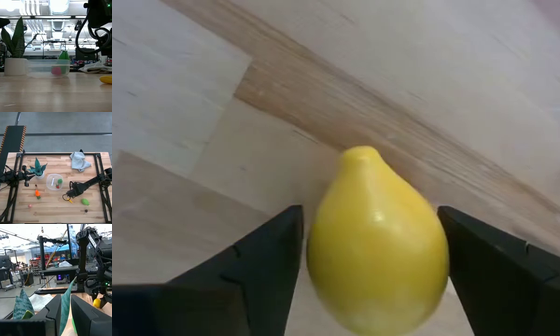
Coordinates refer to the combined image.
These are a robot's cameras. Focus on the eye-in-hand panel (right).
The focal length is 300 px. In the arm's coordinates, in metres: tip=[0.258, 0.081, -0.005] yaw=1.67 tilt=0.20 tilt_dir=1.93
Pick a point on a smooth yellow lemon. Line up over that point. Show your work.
Smooth yellow lemon: at (378, 245)
Going straight down, the gripper lands at: (378, 218)
Gap right in the picture: about -0.009 m
Gap up in the picture: about 0.008 m (measured in the arm's xy plane; from this camera angle, the point appears below the landing spot)
Picture right, in the arm's axes = (cos(yaw), sin(yaw)) = (cos(1.67), sin(1.67)) = (-0.099, 0.995)
Picture up, in the arm's axes = (-sin(yaw), cos(yaw)) = (-0.995, -0.099)
Move = gap right * picture right + gap up * picture up = -0.009 * (-0.099, 0.995) + 0.008 * (-0.995, -0.099) = (-0.007, -0.010) m
Target = tip + move = (0.258, 0.081) + (-0.007, -0.010) = (0.251, 0.071) m
Distance to move = sqrt((-0.007)^2 + (-0.010)^2) = 0.012 m
Lined up before the move (within 0.02 m)? 0.012 < 0.02, so yes
